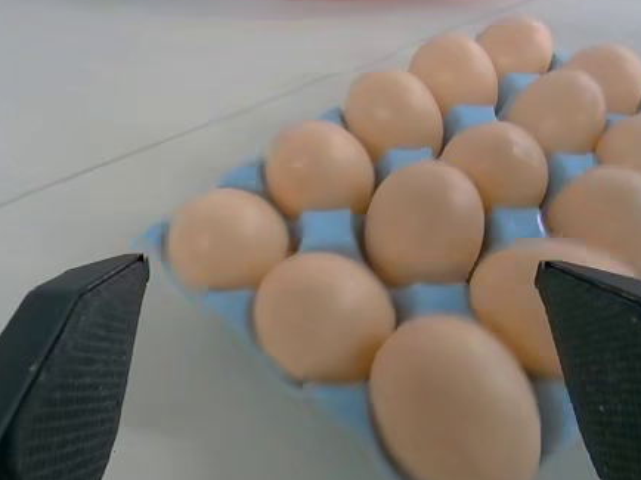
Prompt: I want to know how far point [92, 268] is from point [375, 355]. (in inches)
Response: Looks like 3.5 inches.

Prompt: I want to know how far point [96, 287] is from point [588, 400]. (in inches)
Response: Looks like 2.9 inches.

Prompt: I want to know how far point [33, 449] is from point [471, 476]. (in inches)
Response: Looks like 3.9 inches.

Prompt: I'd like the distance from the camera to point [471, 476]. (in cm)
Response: Roughly 12.9 centimeters.

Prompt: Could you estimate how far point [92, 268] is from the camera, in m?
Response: 0.088 meters from the camera.

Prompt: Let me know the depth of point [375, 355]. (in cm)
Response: About 15.6 centimeters.

